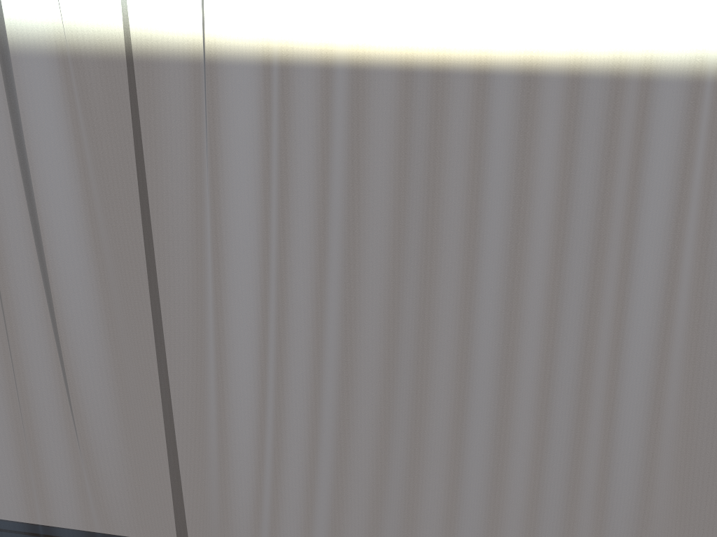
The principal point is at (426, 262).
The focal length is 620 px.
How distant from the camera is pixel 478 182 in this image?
3.46ft

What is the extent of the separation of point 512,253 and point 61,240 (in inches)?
32.2

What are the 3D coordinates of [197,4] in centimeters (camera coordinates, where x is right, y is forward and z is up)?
(-38, 103, 43)

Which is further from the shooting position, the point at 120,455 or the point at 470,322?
the point at 120,455

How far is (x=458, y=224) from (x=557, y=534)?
2.06 feet

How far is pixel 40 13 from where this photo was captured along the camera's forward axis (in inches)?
41.1

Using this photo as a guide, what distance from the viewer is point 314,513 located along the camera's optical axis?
4.21ft

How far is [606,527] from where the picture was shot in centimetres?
120

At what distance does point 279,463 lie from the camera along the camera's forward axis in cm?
121

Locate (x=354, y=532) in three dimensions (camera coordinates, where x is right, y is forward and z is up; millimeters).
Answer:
(-145, 1246, -547)

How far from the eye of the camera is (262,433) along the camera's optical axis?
1.24 metres

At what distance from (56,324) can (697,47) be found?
1.19 m

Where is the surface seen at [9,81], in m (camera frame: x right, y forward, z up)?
(-0.69, 1.02, 0.30)

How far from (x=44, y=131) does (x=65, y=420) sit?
0.61m

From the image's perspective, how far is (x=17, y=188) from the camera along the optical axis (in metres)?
1.15

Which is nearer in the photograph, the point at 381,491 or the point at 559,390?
the point at 559,390

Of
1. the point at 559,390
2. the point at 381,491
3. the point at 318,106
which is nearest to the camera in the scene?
the point at 318,106

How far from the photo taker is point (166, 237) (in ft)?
3.67

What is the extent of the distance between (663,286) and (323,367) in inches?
24.9

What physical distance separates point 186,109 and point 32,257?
0.44 metres

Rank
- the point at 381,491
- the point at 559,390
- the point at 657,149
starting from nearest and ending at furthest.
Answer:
1. the point at 657,149
2. the point at 559,390
3. the point at 381,491

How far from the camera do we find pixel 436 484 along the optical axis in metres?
1.21

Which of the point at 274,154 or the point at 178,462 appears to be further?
the point at 178,462
